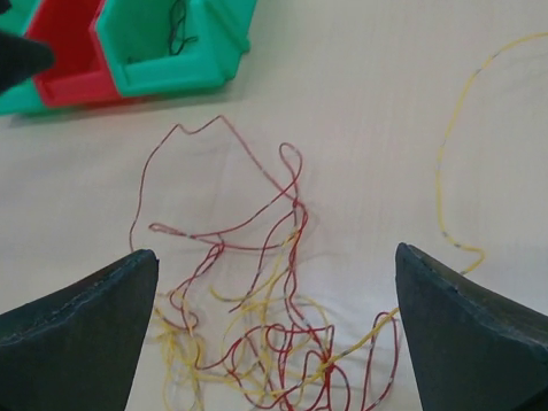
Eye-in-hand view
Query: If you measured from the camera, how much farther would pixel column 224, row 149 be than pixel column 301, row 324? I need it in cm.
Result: 9.7 centimetres.
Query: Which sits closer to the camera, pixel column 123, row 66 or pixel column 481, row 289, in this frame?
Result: Pixel column 481, row 289.
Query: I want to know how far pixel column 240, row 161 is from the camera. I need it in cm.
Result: 37.9 centimetres.
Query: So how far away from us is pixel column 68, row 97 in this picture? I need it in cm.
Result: 48.5 centimetres.
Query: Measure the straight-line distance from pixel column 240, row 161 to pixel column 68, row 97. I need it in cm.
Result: 23.1 centimetres.
